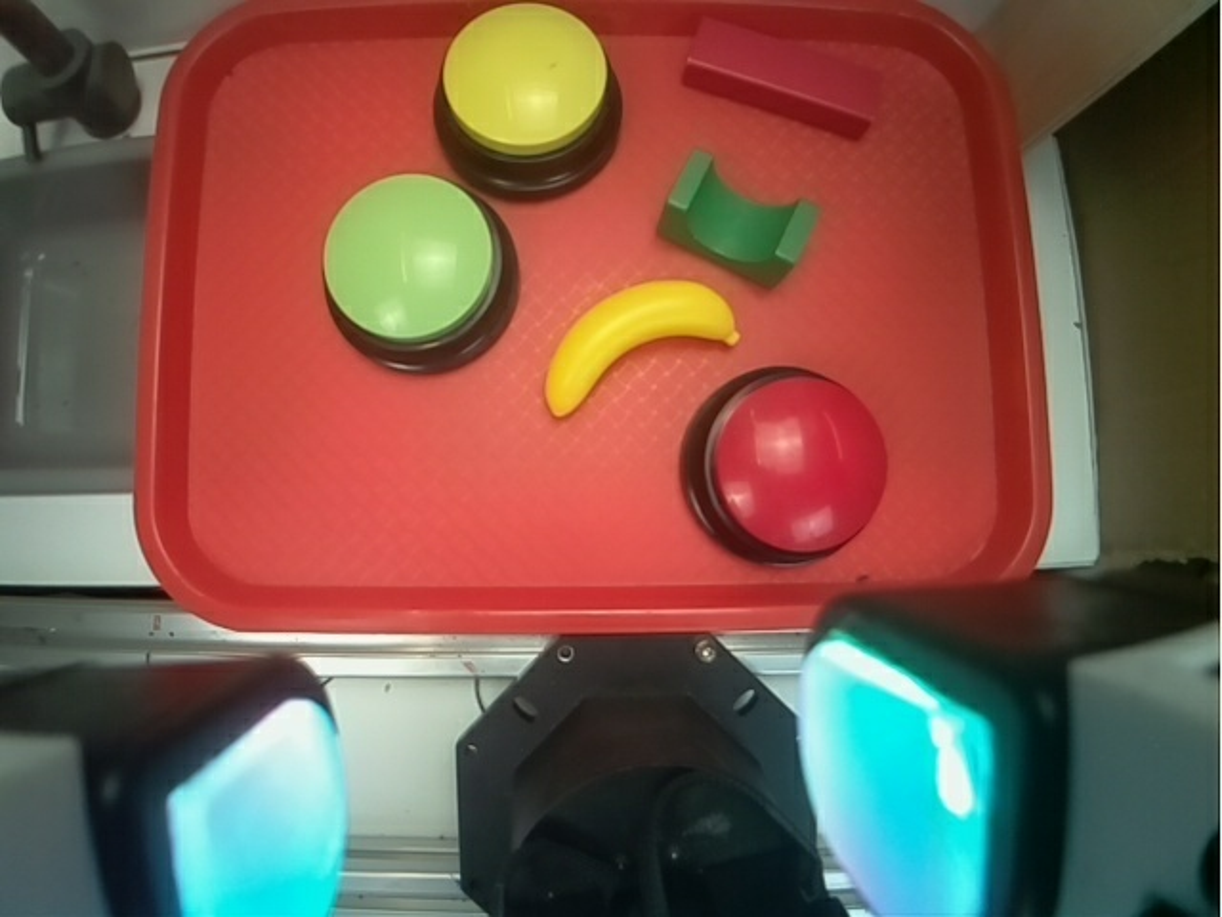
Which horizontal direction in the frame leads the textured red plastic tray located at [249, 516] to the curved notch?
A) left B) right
B
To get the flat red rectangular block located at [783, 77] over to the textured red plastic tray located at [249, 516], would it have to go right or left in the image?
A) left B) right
A
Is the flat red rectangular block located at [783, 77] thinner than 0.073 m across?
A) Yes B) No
A
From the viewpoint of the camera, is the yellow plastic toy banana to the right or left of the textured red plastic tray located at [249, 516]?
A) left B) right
B
